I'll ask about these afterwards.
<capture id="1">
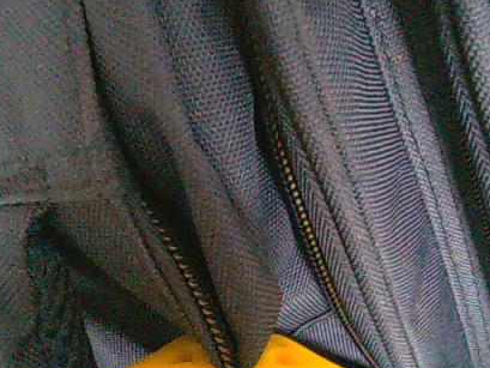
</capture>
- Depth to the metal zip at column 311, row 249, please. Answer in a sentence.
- The metal zip at column 311, row 249 lies at roughly 0.093 metres from the camera.
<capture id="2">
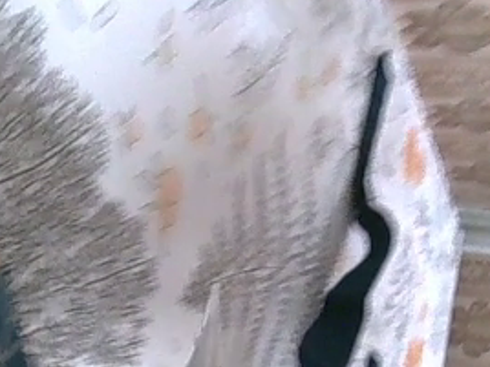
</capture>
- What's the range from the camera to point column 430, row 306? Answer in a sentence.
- The distance between the lens and point column 430, row 306 is 0.655 metres.
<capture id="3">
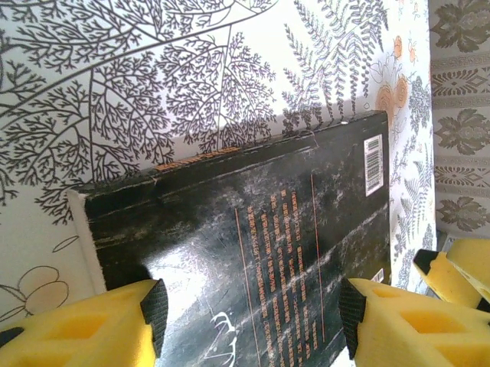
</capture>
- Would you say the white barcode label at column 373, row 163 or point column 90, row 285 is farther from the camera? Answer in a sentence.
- Looking at the white barcode label at column 373, row 163 and point column 90, row 285, the one further back is the white barcode label at column 373, row 163.
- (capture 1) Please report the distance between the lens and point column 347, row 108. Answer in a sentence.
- The camera is separated from point column 347, row 108 by 0.086 metres.
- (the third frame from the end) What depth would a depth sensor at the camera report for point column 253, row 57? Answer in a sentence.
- The distance between the lens and point column 253, row 57 is 0.082 metres.
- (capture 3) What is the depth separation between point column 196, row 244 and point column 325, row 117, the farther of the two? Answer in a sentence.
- Taking point column 196, row 244 as the reference, point column 325, row 117 is farther away by 0.079 metres.
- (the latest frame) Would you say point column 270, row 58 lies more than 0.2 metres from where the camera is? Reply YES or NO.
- NO.
